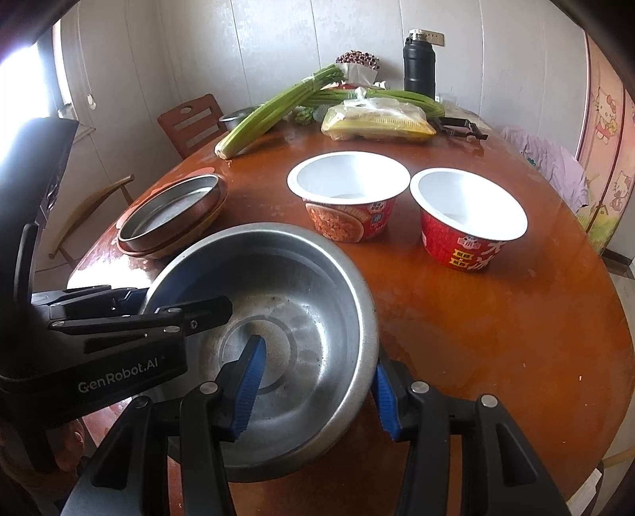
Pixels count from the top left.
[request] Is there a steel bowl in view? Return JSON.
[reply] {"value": true}
